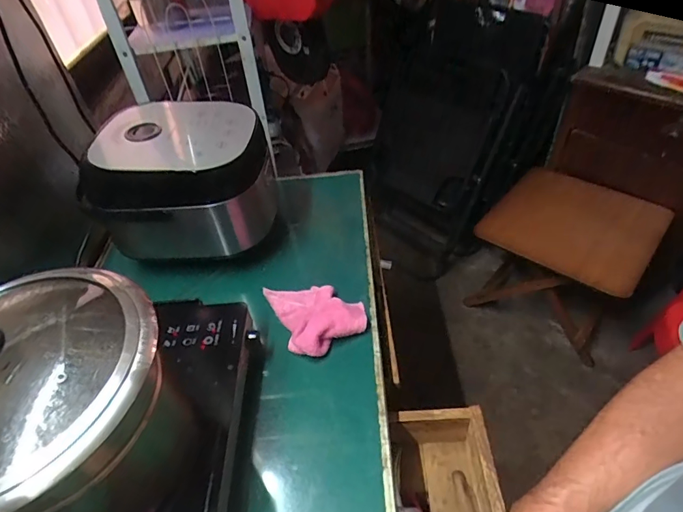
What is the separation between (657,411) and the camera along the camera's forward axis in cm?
35.4

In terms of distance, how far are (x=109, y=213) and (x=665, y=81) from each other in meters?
1.739

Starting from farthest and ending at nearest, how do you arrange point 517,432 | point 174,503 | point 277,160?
point 517,432, point 277,160, point 174,503

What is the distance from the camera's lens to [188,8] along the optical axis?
107.4 cm

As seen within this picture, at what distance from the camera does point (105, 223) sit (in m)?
0.814

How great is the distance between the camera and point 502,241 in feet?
4.817

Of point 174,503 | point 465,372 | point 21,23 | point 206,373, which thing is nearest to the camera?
point 174,503

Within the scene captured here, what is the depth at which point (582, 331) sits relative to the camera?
1685 millimetres

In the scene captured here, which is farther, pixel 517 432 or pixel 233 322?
pixel 517 432

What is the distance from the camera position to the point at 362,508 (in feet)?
1.815

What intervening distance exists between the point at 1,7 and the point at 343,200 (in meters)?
0.828

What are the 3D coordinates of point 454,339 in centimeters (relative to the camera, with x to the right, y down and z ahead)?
(46.1, 33.9, 175.2)

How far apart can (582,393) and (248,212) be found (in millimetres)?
1418

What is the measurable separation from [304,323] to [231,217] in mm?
249

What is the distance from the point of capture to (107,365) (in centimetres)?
39.3

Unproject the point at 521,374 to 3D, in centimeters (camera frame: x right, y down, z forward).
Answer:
(68.7, 45.4, 163.9)

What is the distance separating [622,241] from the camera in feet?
4.786

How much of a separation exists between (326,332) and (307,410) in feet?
0.429

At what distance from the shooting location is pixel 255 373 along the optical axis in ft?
2.498

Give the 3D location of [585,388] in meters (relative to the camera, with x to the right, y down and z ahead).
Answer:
(0.900, 0.489, 1.584)

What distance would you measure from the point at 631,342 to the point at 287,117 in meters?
1.596

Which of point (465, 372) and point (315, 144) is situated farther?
point (315, 144)

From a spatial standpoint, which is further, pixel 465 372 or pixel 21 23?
pixel 465 372
